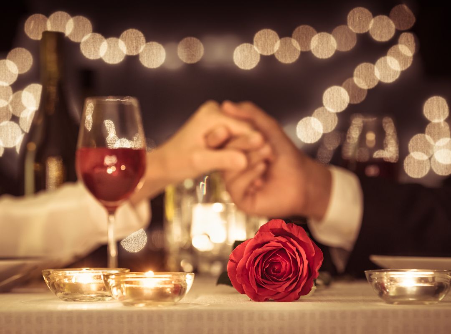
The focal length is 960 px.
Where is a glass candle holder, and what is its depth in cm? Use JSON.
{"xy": [148, 287], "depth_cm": 82.3}
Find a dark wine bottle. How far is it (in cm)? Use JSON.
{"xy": [51, 125], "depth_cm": 155.0}
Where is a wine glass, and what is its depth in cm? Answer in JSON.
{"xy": [111, 154], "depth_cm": 106.1}
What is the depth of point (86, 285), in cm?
87.9
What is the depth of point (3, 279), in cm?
97.2
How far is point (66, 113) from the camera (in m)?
1.557
